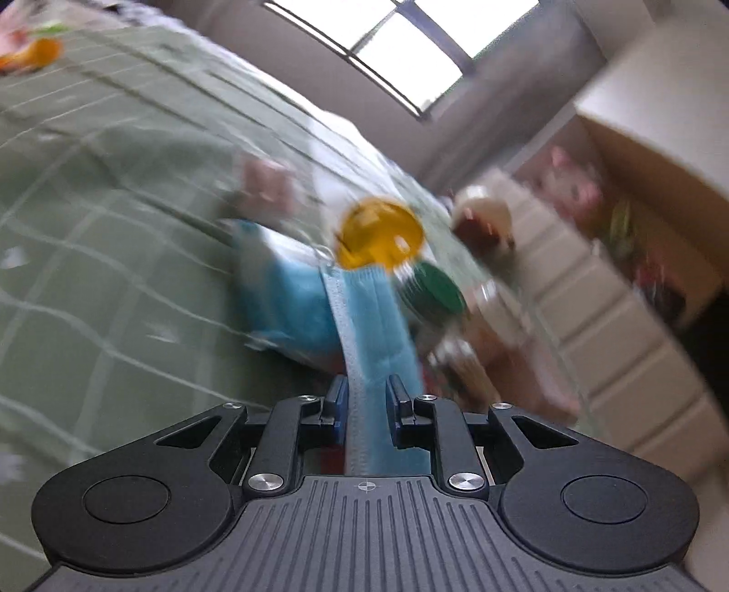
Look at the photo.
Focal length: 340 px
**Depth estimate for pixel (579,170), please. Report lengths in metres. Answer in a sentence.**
Pixel (579,170) appears at a camera distance of 1.341 m.

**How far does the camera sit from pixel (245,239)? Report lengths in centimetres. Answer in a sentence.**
The depth of pixel (245,239) is 22.1 cm.

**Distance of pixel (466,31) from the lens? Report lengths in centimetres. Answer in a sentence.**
Looking through the camera, pixel (466,31) is about 172.4 cm away.

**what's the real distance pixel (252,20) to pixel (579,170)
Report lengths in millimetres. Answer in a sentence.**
Measured point to point, pixel (252,20) and pixel (579,170) are 2022 mm apart.

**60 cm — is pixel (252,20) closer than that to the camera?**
no

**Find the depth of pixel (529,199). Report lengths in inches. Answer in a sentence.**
Measured from the camera, pixel (529,199) is 48.4 in away.

